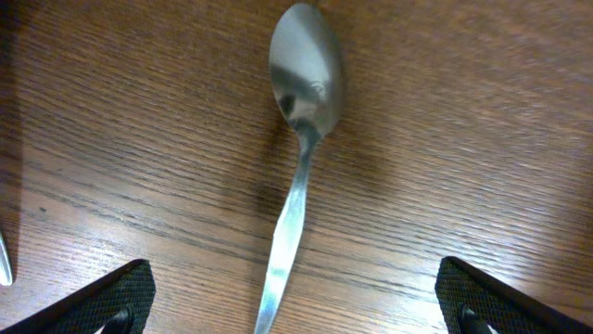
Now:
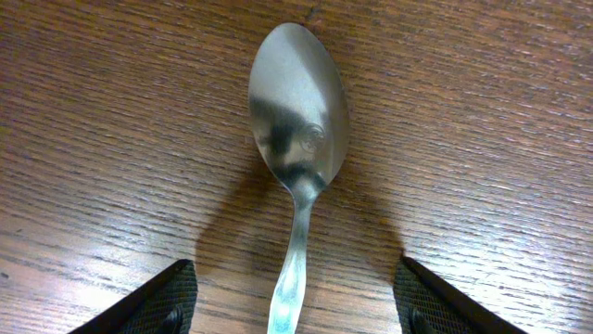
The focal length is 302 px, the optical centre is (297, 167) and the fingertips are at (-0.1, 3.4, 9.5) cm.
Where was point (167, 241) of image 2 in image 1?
[187, 184]
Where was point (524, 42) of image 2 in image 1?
[486, 31]
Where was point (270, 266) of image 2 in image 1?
[272, 209]
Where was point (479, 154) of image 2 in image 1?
[449, 121]
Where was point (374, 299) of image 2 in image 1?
[359, 243]
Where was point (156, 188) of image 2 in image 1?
[181, 137]
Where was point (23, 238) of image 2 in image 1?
[62, 177]
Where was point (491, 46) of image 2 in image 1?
[460, 33]
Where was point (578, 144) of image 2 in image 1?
[526, 117]
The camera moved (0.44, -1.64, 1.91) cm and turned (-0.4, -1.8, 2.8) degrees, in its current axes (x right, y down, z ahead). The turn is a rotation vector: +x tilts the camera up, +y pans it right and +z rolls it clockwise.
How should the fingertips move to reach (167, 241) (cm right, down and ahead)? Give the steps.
Match in image 1: (187, 184)
Lens distortion: small
With the camera's turn undone = (187, 184) rotated by (0.4, 1.8, -2.8) degrees = (199, 187)
Shift in y = 187 - 241 = -54 px
Pixels from centre = 187 - 167 = 20 px
Depth = (focal length * move down - pixels from centre * move ahead) / shift = (302 * (-1.64) - 20 * 1.91) / (-54) = (-495.28 - 38.2) / (-54) = -533.48 / (-54) = 9.9 cm
Right of the camera = (x - centre x) * depth / focal length = (167 - 297) * 9.9 / 302 = -4.3 cm
Down from the camera = (y - centre y) * depth / focal length = (241 - 167) * 9.9 / 302 = 2.4 cm
From the fingertips = (right, down, depth) - fingertips = (-4.3, 2.4, 9.9) - (-0.1, 3.4, 9.5) = (-4.2, -1.0, 0.4) cm
Would closing now pinch that exact spot? maybe
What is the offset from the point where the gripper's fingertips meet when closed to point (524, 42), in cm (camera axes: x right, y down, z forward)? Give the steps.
Match in image 1: (486, 31)
Lens distortion: small
With the camera's turn undone = (486, 31) rotated by (0.4, 1.8, -2.8) degrees = (493, 16)
Shift in x = 493 - 524 = -31 px
Pixels from centre = 493 - 297 = 196 px
Depth = (focal length * move right - pixels from centre * move ahead) / shift = (302 * 0.44 - 196 * 1.91) / (-31) = (132.88 - 374.36) / (-31) = -241.48 / (-31) = 7.8 cm
Right of the camera ~ 6.0 cm
Down from the camera ~ -3.3 cm
From the fingertips = (right, down, depth) - fingertips = (6.0, -3.3, 7.8) - (-0.1, 3.4, 9.5) = (6.1, -6.7, -1.7) cm
Would closing now pinch that exact spot? no
